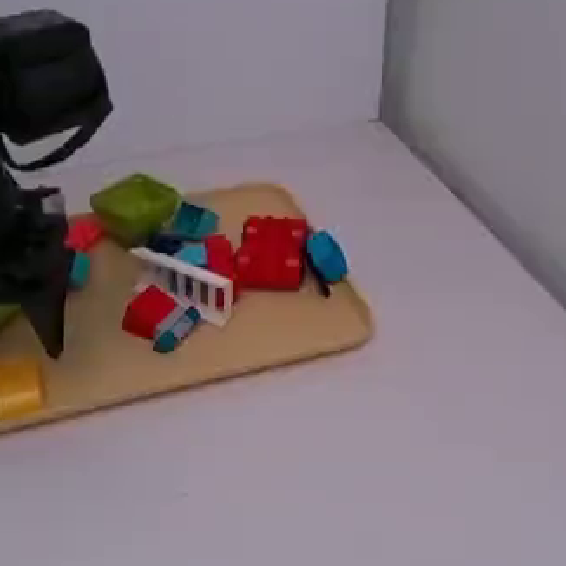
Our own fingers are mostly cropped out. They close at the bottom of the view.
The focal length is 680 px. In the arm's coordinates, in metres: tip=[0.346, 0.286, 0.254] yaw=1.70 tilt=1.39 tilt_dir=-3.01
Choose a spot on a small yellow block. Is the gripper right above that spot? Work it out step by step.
Small yellow block: at (18, 377)
Where the gripper would land: below the picture
Offset right in the picture ≈ -0.193 m
Offset up in the picture ≈ 0.309 m
Picture right, in the arm's axes = (cos(yaw), sin(yaw)) = (cos(1.70), sin(1.70)) = (-0.129, 0.992)
Picture up, in the arm's axes = (-sin(yaw), cos(yaw)) = (-0.992, -0.129)
Move = offset right × picture right + offset up × picture up = -0.193 × (-0.129, 0.992) + 0.309 × (-0.992, -0.129) = (-0.282, -0.231) m
Target = tip + move = (0.346, 0.286) + (-0.282, -0.231) = (0.064, 0.055) m
Distance to move = √((-0.282)² + (-0.231)²) = 0.365 m
Lined up (within 0.02 m)? 0.365 ≥ 0.02, so no
